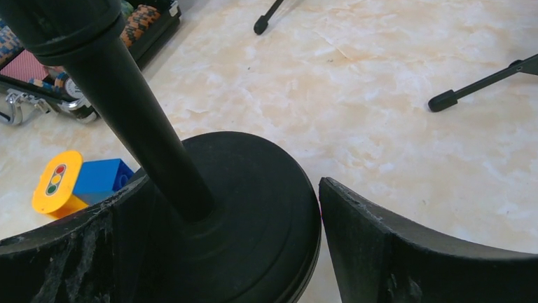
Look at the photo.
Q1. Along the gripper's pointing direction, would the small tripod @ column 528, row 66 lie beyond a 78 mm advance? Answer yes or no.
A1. Yes

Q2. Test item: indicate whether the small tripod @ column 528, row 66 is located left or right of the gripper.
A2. Right

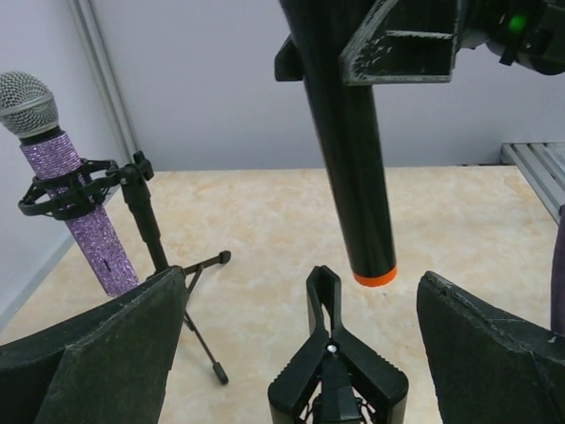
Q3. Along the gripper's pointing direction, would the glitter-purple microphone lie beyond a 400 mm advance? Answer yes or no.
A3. No

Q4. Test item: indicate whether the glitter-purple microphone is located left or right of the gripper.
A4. Left

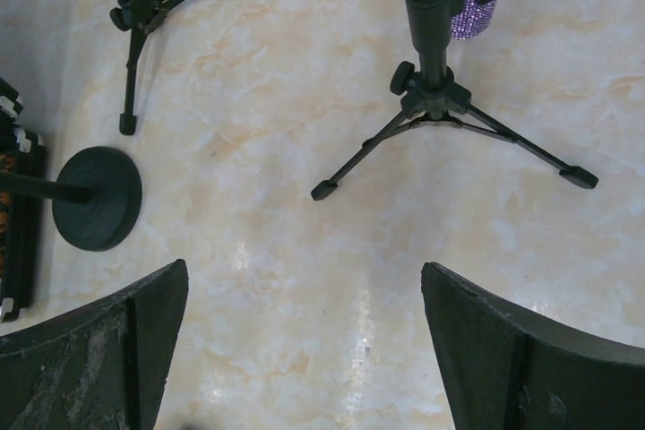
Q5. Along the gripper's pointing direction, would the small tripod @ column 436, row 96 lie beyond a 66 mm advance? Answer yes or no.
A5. Yes

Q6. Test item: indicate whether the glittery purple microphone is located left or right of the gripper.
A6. Right

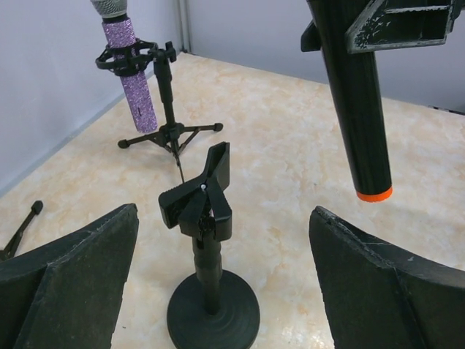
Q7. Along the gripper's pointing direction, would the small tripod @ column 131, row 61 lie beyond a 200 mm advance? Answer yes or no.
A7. Yes

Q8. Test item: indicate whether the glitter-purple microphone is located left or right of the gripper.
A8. Left

